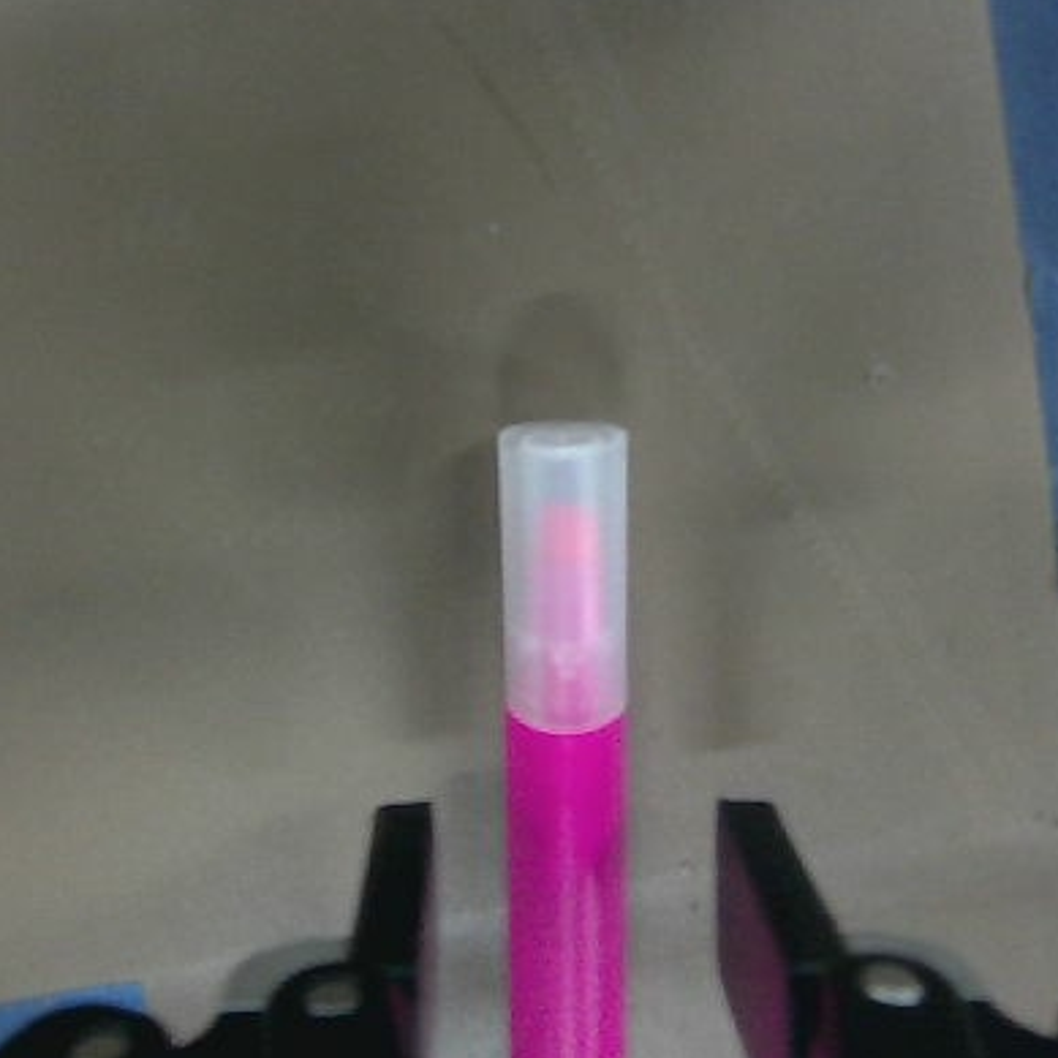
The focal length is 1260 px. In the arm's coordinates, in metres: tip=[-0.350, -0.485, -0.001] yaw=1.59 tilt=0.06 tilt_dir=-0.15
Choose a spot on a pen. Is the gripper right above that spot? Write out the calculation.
Pen: pixel (561, 471)
Where the gripper would land: (572, 876)
Offset right in the picture: about 0.000 m
Offset up in the picture: about 0.052 m
Picture right, in the arm's axes = (cos(yaw), sin(yaw)) = (cos(1.59), sin(1.59)) = (-0.019, 1.000)
Picture up, in the arm's axes = (-sin(yaw), cos(yaw)) = (-1.000, -0.019)
Move = offset right * picture right + offset up * picture up = 0.000 * (-0.019, 1.000) + 0.052 * (-1.000, -0.019) = (-0.052, -0.001) m
New position = tip + move = (-0.350, -0.485) + (-0.052, -0.001) = (-0.402, -0.486) m
Length of the move = sqrt((-0.052)^2 + (-0.001)^2) = 0.052 m
Lined up (within 0.02 m)? 0.052 >= 0.02, so no
